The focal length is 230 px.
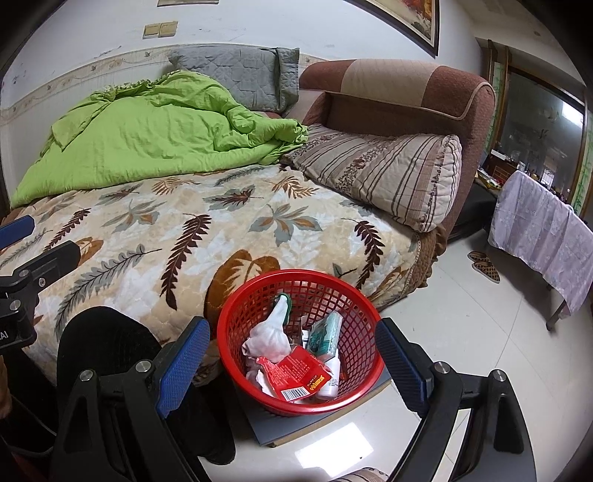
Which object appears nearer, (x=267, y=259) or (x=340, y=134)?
(x=267, y=259)

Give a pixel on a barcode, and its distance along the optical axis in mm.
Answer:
[295, 393], 229 mm

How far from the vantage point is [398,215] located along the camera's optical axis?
0.502 meters

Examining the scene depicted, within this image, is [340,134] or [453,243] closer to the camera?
[340,134]

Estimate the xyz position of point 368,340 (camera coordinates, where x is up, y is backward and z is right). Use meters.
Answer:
(-0.116, -0.287, 0.105)

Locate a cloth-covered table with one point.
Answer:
(545, 237)

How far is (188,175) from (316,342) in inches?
24.85

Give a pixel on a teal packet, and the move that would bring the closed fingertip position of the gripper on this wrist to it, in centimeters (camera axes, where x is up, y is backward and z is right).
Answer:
(326, 330), offset (-6.7, -17.5, 4.6)

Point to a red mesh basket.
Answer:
[355, 293]

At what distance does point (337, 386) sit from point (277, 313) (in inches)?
5.26

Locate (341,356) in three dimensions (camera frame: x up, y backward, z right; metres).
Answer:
(-0.158, -0.328, 0.077)

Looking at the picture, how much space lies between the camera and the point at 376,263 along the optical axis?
1.494 ft

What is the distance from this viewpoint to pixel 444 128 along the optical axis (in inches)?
19.09

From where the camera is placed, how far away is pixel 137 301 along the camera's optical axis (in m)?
0.269

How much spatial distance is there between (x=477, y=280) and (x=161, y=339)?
1606mm

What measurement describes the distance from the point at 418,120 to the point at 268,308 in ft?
2.364

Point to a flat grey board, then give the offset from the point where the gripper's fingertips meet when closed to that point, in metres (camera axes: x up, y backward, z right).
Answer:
(296,423), offset (-0.246, -0.181, 0.006)

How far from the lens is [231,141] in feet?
2.472

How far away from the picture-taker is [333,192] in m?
0.649

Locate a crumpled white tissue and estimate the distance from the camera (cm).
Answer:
(272, 330), 29.9 cm

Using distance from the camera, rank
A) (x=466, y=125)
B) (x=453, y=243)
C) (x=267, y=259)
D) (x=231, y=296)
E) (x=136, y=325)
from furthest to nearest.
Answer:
(x=453, y=243), (x=466, y=125), (x=267, y=259), (x=231, y=296), (x=136, y=325)

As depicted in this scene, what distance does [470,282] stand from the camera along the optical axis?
3.533ft

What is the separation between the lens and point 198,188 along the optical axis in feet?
1.876
